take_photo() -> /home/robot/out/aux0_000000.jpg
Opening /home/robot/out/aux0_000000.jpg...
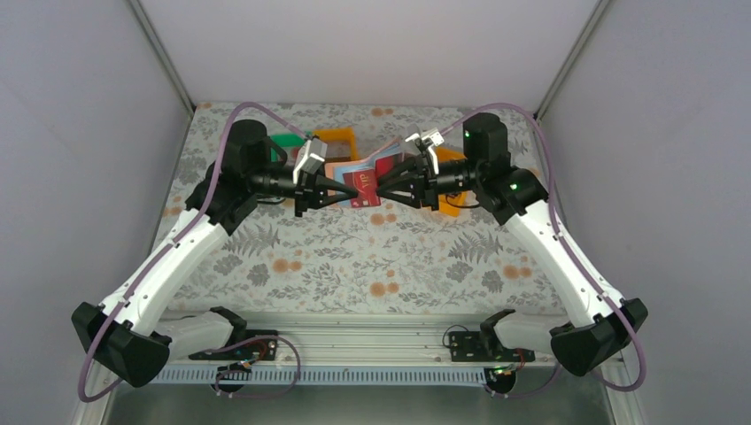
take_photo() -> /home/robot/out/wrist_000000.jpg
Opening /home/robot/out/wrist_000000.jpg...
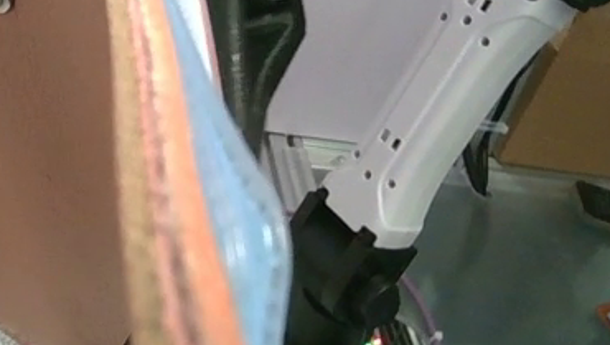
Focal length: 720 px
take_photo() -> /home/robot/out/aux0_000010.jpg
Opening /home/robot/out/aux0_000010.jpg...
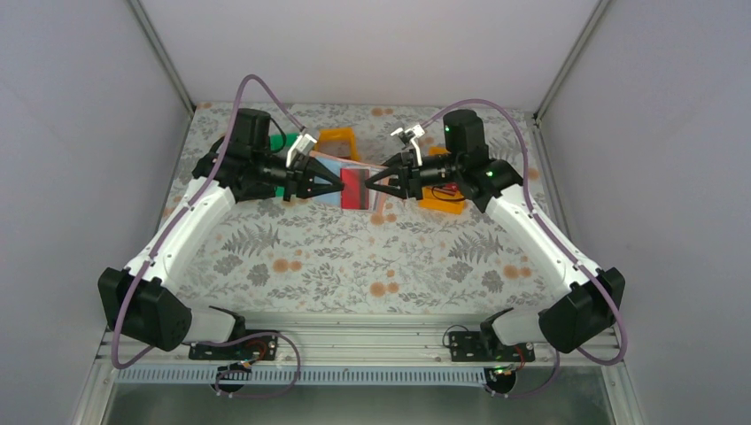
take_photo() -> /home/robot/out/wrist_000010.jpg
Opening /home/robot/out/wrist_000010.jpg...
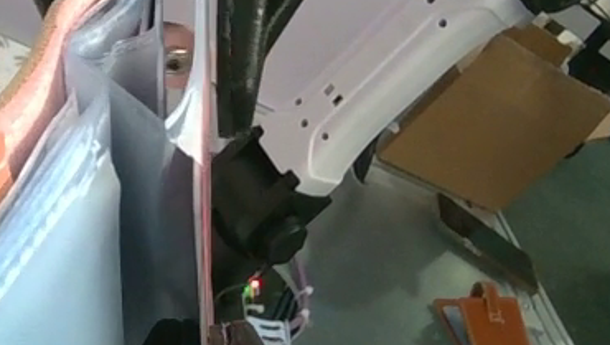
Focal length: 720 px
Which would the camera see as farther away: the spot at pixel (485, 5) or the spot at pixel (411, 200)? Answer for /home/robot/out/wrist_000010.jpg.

The spot at pixel (411, 200)

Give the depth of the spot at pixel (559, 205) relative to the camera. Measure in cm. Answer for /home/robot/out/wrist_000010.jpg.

361.6 cm

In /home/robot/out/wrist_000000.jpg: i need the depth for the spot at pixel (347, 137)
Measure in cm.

89.1 cm

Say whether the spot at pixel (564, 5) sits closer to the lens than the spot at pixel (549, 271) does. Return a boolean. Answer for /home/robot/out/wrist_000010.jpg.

True

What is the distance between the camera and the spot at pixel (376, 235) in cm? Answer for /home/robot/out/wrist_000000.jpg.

49.8 cm

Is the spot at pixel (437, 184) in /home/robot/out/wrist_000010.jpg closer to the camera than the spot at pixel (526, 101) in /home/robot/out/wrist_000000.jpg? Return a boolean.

False

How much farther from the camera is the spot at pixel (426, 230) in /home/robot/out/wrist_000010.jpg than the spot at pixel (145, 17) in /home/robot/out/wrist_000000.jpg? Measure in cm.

87.1 cm

